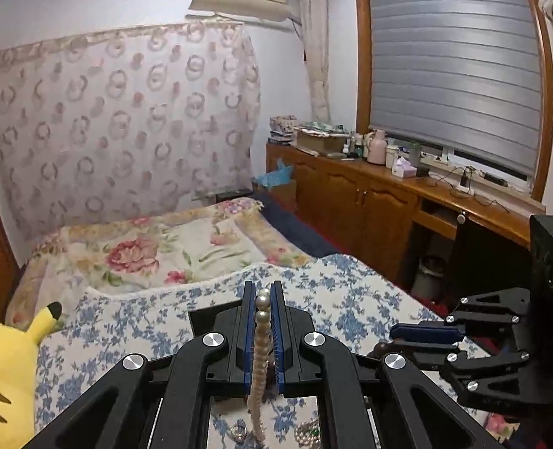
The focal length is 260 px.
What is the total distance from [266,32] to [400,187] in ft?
5.994

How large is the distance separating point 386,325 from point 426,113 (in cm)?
168.2

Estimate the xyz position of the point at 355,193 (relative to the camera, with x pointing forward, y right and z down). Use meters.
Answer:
(1.640, 0.520, -0.205)

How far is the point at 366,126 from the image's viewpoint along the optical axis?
1.939 meters

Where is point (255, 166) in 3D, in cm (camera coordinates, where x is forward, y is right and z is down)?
(241.7, -19.3, -55.4)

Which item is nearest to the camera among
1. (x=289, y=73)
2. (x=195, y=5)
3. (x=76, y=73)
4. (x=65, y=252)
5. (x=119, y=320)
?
(x=119, y=320)

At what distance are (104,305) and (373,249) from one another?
151.1cm

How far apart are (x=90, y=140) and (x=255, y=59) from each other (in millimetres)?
1553

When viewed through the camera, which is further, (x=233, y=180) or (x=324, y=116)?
(x=233, y=180)

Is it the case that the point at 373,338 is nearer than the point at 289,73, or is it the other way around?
the point at 373,338

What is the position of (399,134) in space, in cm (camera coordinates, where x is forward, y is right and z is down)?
(173.6, 93.9, -67.6)

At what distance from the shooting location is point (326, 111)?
210.8cm

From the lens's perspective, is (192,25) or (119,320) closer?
(119,320)

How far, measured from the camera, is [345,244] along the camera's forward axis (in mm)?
1817

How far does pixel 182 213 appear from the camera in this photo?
1421 mm

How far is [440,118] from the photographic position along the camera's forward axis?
1.404m

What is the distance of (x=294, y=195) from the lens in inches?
83.54

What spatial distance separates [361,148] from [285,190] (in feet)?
2.284

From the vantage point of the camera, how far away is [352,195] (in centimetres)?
166.4

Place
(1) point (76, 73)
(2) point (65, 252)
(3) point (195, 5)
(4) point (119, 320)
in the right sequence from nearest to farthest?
(4) point (119, 320) < (2) point (65, 252) < (1) point (76, 73) < (3) point (195, 5)

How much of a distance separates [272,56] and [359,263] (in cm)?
221.1

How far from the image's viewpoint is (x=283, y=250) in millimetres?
1112

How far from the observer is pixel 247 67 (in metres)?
1.946
